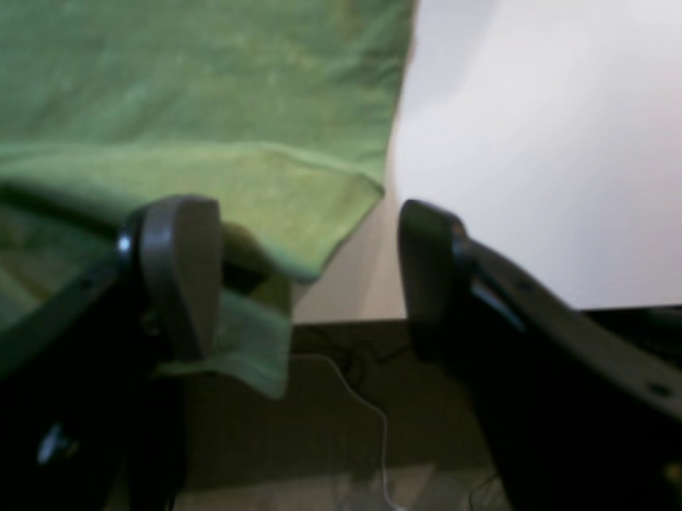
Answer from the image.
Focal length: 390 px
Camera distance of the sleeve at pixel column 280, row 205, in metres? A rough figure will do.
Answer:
about 0.15 metres
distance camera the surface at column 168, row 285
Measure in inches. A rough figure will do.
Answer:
about 3 inches
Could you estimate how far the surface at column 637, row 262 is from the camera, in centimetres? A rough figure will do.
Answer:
about 22 centimetres
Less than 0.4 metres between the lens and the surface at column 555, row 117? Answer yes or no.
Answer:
yes
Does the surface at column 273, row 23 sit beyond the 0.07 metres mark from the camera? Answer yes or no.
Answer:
yes
